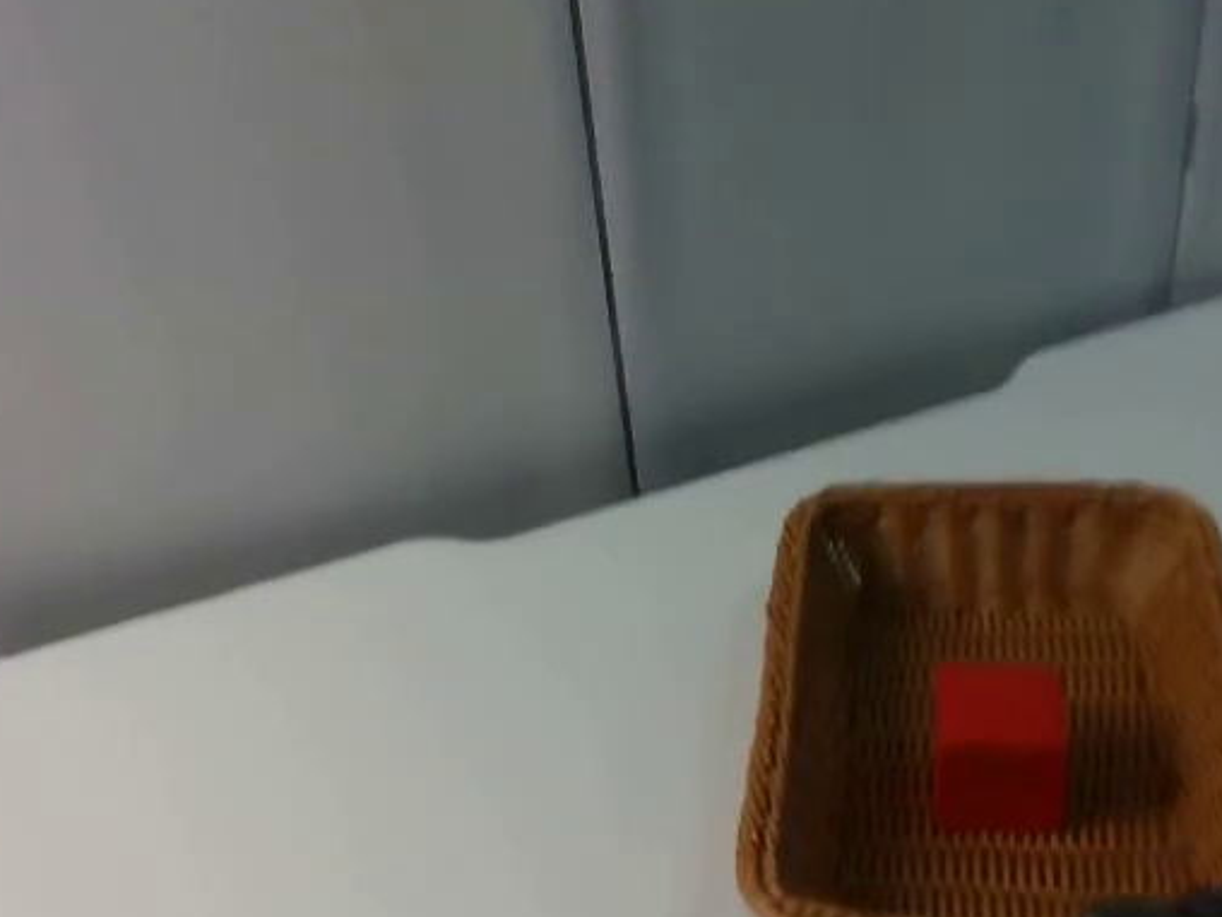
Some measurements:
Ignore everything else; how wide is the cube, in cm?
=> About 5.2 centimeters.
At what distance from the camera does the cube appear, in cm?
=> About 61.0 centimeters.
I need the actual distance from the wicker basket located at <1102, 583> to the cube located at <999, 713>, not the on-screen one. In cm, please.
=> About 14.5 centimeters.
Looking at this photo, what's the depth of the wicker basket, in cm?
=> About 72.0 centimeters.
